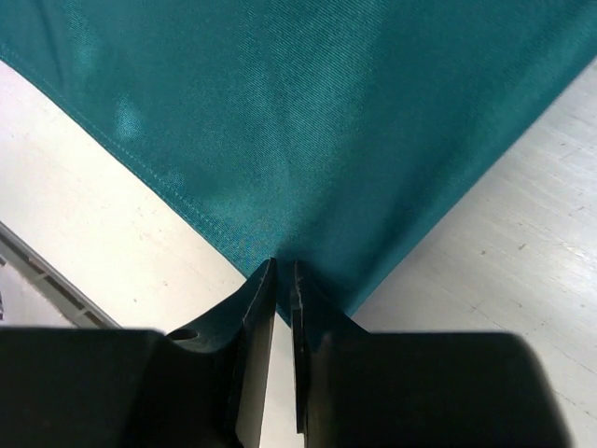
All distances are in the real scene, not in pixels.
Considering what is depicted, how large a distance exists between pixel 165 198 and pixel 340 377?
6.06 inches

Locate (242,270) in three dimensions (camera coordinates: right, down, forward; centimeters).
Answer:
(-2.5, 1.8, 16.2)

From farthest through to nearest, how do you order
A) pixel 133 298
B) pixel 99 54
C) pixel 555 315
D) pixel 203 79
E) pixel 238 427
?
pixel 133 298 → pixel 99 54 → pixel 203 79 → pixel 555 315 → pixel 238 427

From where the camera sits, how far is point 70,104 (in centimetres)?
17.8

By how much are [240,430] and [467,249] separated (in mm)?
84

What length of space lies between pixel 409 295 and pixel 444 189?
4.2 centimetres

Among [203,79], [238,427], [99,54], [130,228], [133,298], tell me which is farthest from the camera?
[133,298]

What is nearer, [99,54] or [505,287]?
[505,287]

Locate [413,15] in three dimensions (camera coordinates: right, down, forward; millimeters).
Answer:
(30, -56, 95)

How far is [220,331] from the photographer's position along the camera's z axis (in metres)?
0.078

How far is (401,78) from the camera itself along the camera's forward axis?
0.103 metres

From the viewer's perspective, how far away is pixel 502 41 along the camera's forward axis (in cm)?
8.9

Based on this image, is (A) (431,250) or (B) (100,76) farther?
(B) (100,76)

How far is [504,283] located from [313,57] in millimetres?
92

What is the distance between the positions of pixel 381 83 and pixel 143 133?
109mm

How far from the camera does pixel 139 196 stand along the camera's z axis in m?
0.183

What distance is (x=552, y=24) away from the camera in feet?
0.275

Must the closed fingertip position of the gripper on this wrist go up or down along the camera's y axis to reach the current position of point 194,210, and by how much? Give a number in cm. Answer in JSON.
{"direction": "up", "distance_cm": 2.5}

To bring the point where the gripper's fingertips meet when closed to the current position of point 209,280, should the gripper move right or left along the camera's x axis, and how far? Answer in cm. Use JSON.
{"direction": "left", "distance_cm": 3.8}

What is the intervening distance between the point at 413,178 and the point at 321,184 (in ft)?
0.104

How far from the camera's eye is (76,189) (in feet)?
0.684

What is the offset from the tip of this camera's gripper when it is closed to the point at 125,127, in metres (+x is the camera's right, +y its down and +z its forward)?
(-0.073, -0.063, 0.016)

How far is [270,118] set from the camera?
0.423 ft

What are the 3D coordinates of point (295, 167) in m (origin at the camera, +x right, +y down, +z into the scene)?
(-0.001, -0.022, 0.131)

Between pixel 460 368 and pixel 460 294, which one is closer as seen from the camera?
pixel 460 368

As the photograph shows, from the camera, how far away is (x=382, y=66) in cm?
10.4

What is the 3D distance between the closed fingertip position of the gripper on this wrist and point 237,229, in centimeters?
2.6
